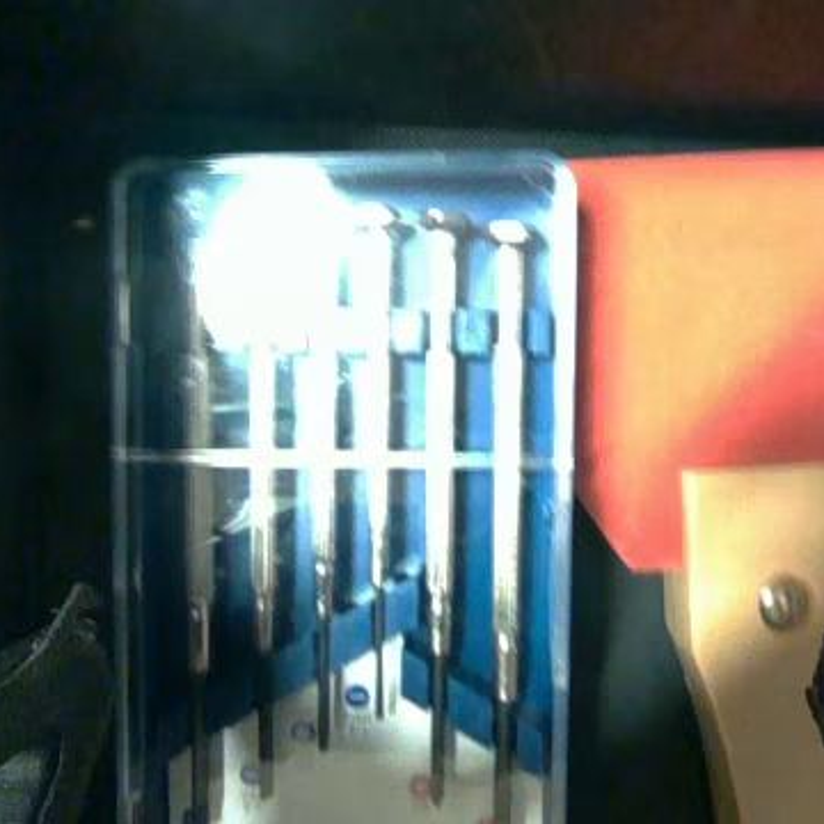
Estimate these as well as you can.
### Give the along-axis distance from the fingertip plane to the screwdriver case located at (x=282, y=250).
~59 millimeters

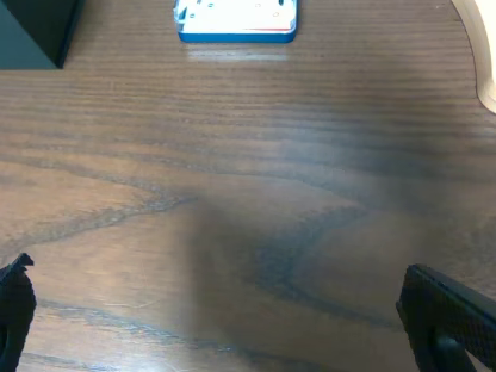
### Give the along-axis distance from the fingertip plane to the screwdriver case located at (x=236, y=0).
~181 millimeters

